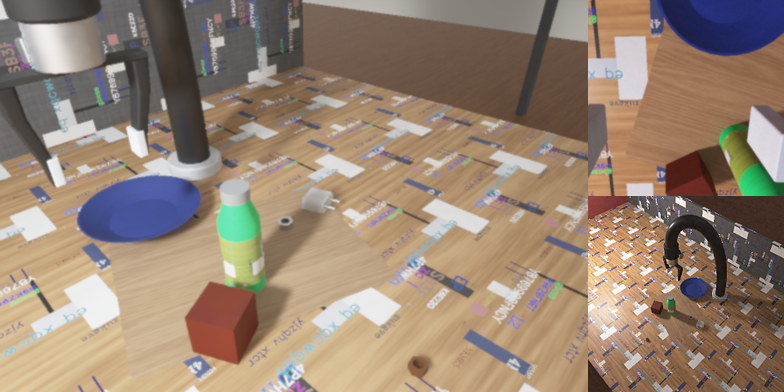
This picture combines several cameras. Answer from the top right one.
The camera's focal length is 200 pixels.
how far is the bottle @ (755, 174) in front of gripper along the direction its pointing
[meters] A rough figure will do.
The bottle @ (755, 174): 0.06 m.
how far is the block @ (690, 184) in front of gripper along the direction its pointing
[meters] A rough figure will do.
The block @ (690, 184): 0.10 m.
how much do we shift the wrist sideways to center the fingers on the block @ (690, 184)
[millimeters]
22 mm to the right or so.
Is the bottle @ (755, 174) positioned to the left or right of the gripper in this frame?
Right.
